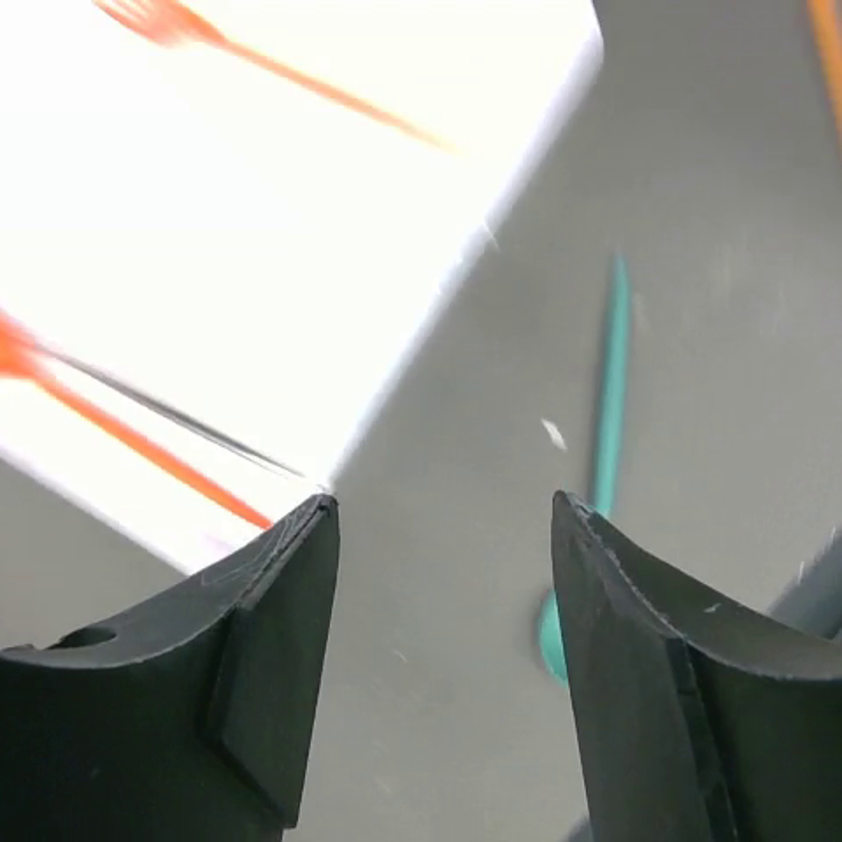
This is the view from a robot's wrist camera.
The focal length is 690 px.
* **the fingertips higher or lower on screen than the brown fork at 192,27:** lower
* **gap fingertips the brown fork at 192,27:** 27.3 cm
